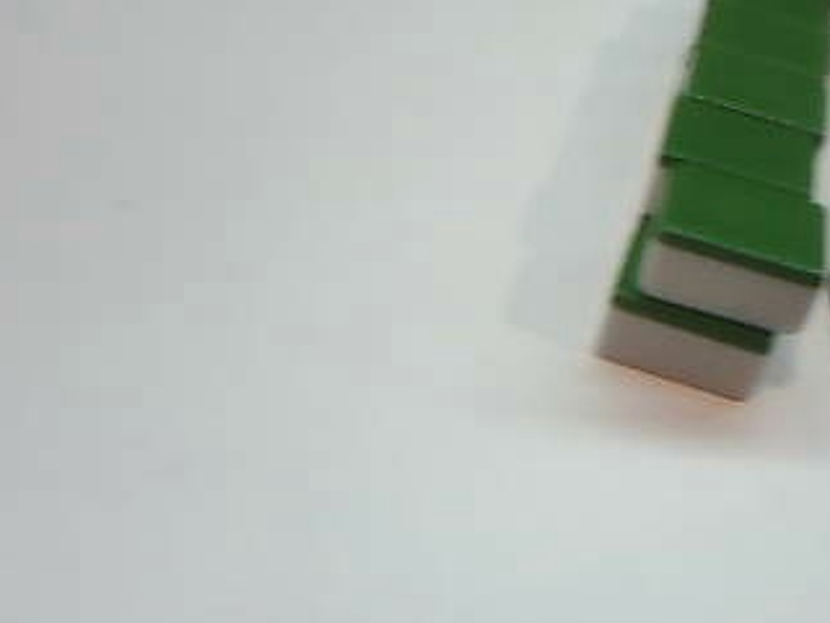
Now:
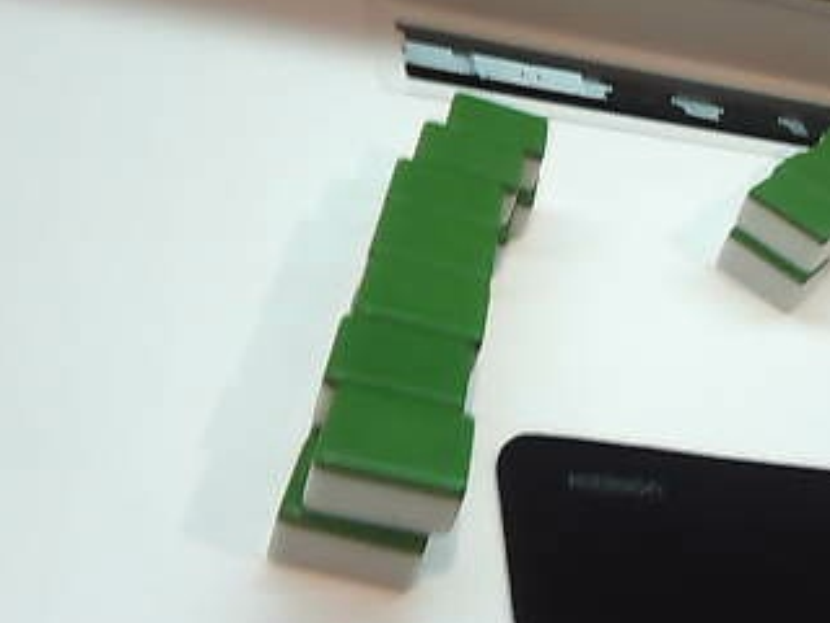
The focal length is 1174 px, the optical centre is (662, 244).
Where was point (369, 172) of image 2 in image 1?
[671, 2]
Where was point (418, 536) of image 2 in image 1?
[764, 333]
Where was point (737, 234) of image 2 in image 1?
out of view
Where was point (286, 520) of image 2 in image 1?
[619, 305]
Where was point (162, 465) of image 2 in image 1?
[482, 254]
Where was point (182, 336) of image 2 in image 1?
[496, 136]
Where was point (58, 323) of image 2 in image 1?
[374, 115]
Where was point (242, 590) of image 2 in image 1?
[572, 380]
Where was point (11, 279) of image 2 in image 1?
[327, 72]
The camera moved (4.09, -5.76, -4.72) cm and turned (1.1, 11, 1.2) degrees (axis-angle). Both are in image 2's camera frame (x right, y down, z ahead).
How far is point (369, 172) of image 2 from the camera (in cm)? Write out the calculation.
Same point in image 1: (671, 2)
Lens distortion: small
Corrected for the turn = (671, 2) rotated by (-1.1, -11, -1.2) degrees = (439, 24)
Disparity in y = 24 - 172 = -148 px
Pixels from centre = 24 - 244 = -220 px
Depth = (focal length · move down - pixels from centre · move ahead) / disparity = (1174 · (-5.76) - (-220) · (-4.72)) / (-148) = (-6762.24 - 1038.4) / (-148) = -7800.64 / (-148) = 52.7 cm
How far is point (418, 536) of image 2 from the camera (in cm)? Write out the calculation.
Same point in image 1: (764, 333)
Lens distortion: small
Corrected for the turn = (764, 333) rotated by (-1.1, -11, -1.2) degrees = (540, 356)
Disparity in y = 356 - 536 = -180 px
Pixels from centre = 356 - 244 = 112 px
Depth = (focal length · move down - pixels from centre · move ahead) / disparity = (1174 · (-5.76) - 112 · (-4.72)) / (-180) = (-6762.24 - (-528.64)) / (-180) = -6233.6 / (-180) = 34.6 cm
